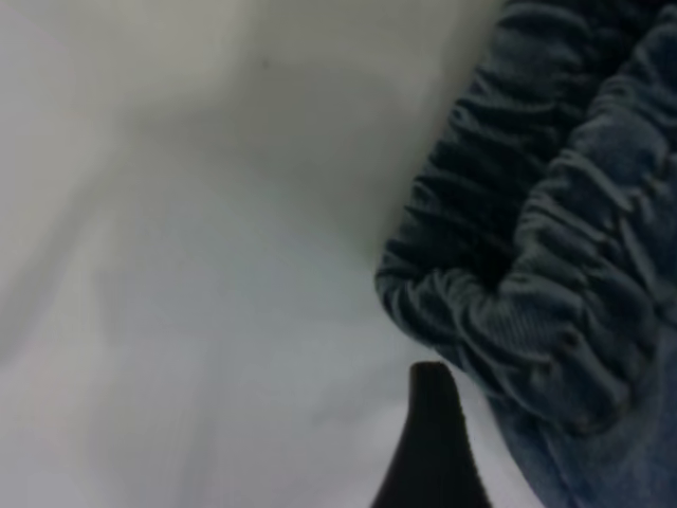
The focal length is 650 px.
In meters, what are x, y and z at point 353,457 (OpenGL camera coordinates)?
(0.002, -0.046, -0.153)

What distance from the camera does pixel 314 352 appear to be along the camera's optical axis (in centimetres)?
14.5

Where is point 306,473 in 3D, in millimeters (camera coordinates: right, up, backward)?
(-9, -50, -152)

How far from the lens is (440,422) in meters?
0.101

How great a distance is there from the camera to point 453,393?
0.364 ft

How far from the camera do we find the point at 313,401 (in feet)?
0.484

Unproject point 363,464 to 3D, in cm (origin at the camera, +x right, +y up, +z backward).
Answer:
(0.4, -4.8, -15.4)

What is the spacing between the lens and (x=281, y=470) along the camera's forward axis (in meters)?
0.151

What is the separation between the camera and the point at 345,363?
14.7 cm

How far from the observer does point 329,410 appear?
14.9 centimetres

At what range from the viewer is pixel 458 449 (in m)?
0.094

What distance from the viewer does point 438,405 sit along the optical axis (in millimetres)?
106
